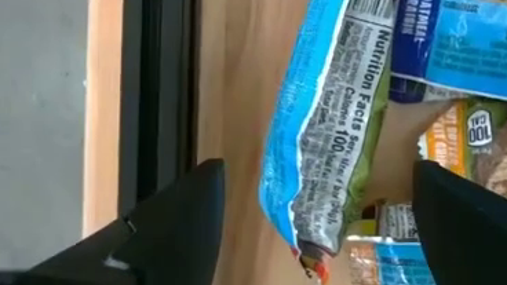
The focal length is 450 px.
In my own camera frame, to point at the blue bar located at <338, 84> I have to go up.
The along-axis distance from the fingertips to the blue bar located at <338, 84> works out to 23 mm.
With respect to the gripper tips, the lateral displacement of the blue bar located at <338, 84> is 7 mm to the right.
